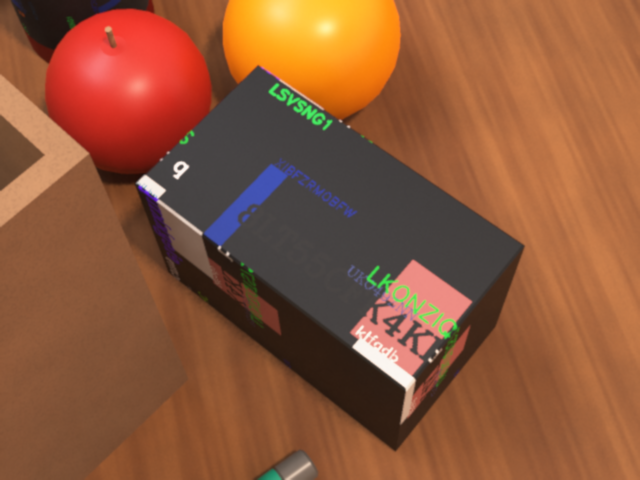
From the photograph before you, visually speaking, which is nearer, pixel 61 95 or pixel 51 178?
pixel 51 178

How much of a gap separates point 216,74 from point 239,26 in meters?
0.06

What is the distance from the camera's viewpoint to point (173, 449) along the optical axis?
38.1 cm

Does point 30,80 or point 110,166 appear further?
point 30,80

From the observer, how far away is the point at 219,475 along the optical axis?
0.38 meters

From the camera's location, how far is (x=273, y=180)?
1.135 ft

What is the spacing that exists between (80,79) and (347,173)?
0.12 meters

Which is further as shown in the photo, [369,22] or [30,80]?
[30,80]

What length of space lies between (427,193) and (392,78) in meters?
0.13

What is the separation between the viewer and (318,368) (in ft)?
1.19

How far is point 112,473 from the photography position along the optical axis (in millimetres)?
377

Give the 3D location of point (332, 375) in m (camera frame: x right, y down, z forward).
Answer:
(0.004, 0.048, 0.357)

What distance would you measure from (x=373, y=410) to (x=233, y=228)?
8.2 cm

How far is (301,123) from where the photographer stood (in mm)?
356

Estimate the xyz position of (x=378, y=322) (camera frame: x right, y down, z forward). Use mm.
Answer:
(19, 27, 322)

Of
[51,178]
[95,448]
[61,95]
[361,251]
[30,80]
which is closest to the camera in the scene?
[51,178]

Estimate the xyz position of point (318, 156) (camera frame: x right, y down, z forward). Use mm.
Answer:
(-1, -29, 350)

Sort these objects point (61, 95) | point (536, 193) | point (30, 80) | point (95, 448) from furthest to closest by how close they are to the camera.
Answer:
1. point (30, 80)
2. point (536, 193)
3. point (61, 95)
4. point (95, 448)

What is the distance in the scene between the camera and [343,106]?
409 mm

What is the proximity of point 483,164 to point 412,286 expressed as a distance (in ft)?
0.41

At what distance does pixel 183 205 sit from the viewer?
0.34m

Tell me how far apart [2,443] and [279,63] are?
17.8 centimetres

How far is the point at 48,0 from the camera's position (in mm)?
415
